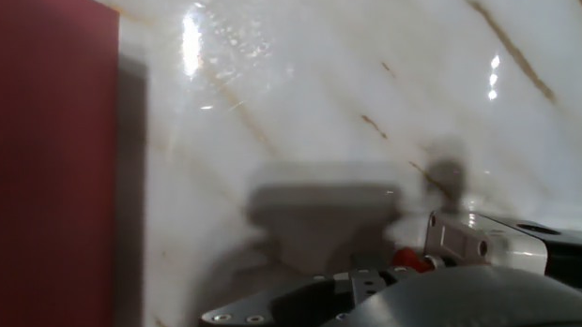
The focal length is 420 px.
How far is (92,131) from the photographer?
22.2cm

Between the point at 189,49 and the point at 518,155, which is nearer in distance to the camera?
the point at 189,49

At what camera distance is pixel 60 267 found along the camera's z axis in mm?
202

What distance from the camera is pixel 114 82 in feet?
0.791

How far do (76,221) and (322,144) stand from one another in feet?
0.464

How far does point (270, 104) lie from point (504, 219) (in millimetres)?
162

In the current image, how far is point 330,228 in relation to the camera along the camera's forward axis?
10.54 inches

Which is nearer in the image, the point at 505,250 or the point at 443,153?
the point at 505,250

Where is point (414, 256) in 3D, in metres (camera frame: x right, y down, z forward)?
(0.067, 0.051, 0.231)

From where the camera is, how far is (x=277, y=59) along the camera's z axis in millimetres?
253

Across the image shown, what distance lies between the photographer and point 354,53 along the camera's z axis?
0.849 ft

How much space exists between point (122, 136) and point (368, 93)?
149 millimetres

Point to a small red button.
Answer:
(409, 260)

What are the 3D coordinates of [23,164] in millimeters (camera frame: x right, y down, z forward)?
(-109, 0, 174)

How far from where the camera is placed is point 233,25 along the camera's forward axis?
24.9 centimetres

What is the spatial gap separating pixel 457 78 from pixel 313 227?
5.16 inches

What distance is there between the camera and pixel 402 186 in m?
0.271

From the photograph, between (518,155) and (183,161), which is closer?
(183,161)
